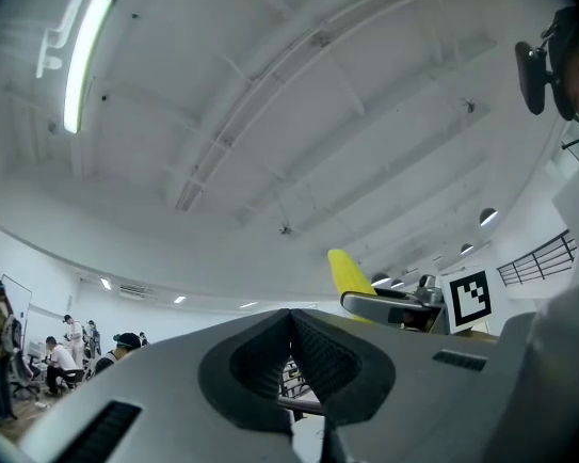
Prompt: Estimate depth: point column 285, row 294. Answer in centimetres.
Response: 319.7 cm

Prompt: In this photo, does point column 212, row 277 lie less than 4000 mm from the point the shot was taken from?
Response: Yes

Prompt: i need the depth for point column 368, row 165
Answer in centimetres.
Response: 258.0 cm

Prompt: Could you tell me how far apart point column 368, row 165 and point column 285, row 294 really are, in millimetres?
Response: 2958 mm

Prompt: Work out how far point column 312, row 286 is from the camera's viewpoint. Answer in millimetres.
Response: 4019 mm

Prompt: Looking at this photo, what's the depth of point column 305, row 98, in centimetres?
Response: 154.8 cm

